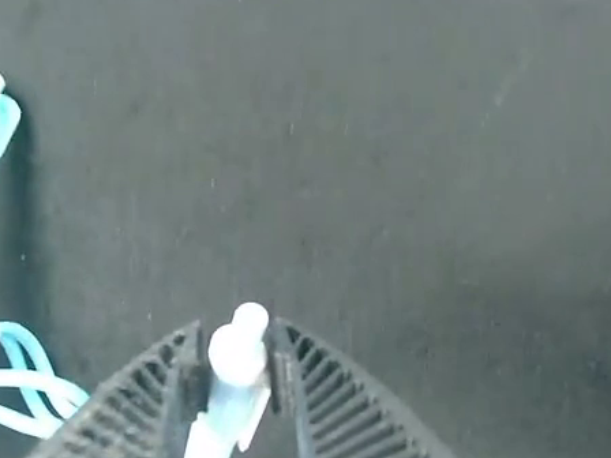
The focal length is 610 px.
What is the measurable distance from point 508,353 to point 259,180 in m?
0.14

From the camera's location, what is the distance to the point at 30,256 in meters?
0.28

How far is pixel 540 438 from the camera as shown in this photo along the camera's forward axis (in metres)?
0.25

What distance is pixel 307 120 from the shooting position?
313mm

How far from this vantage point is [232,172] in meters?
0.30

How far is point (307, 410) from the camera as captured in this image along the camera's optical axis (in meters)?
0.11

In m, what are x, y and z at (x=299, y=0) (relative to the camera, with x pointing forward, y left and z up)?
(0.346, 0.003, 0.125)

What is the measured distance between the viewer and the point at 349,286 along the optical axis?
0.906 feet

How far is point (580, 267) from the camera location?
283 mm

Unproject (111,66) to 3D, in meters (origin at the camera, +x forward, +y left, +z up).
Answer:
(0.325, 0.101, 0.084)

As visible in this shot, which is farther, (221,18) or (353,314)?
(221,18)

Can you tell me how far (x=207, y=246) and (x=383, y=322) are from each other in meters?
0.09

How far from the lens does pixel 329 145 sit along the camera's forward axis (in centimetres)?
30.7

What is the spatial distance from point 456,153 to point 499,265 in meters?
0.06

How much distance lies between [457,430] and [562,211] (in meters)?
0.12

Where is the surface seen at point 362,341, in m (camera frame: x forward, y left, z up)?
(0.266, -0.025, -0.049)

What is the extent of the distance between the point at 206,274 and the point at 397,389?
98 mm

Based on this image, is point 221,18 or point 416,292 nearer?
point 416,292

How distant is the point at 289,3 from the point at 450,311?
190mm

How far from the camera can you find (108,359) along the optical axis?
26.0 centimetres

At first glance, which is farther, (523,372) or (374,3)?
(374,3)
